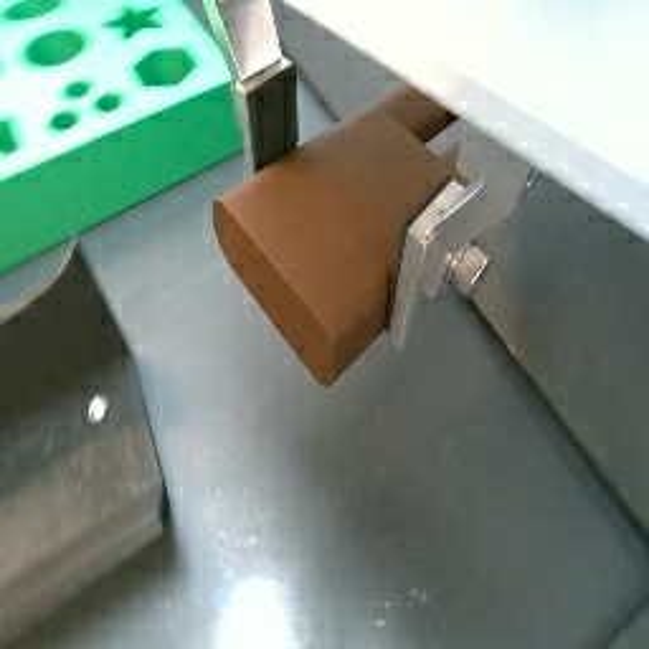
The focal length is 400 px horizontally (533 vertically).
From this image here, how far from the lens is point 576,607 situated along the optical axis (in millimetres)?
185

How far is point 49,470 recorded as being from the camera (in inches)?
8.16

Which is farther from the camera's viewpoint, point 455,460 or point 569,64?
point 455,460

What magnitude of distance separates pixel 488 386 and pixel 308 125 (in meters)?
0.235

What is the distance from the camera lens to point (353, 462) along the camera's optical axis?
21.7cm

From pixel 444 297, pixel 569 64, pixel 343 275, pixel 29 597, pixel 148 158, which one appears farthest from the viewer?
pixel 148 158

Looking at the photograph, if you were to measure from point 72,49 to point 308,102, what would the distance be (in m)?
0.216

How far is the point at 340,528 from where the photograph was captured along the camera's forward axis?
0.661 ft

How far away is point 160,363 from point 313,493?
0.371 feet

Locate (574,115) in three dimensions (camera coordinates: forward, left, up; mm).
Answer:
(60, -40, 24)

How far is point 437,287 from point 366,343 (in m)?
0.029

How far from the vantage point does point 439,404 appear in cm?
23.3

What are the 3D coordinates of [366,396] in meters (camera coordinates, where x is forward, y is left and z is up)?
(0.236, -0.029, -0.032)

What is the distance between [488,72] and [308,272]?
69 millimetres

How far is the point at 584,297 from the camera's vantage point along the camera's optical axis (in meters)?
0.217

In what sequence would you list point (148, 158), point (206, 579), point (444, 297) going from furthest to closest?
point (148, 158)
point (444, 297)
point (206, 579)

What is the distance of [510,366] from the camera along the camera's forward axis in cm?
24.5

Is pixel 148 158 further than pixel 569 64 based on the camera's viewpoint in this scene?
Yes

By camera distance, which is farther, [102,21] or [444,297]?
[102,21]

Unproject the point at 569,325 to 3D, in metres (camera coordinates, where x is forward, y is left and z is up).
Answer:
(0.221, -0.142, -0.001)

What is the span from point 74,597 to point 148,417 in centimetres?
7.3

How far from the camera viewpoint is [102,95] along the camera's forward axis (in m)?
0.295

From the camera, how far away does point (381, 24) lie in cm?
8.0
